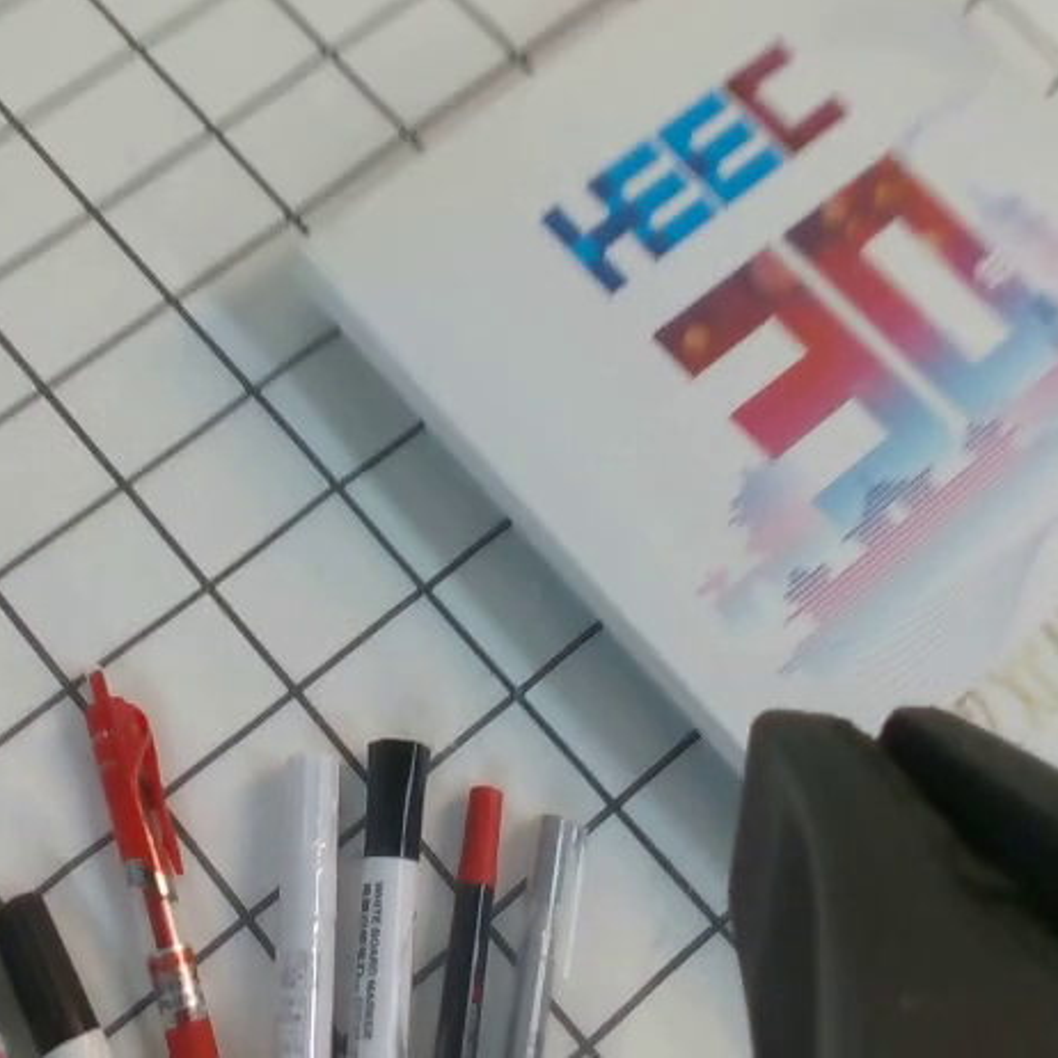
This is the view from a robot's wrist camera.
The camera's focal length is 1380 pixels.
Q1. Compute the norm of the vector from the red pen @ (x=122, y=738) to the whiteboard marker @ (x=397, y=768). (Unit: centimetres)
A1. Around 7 centimeters.

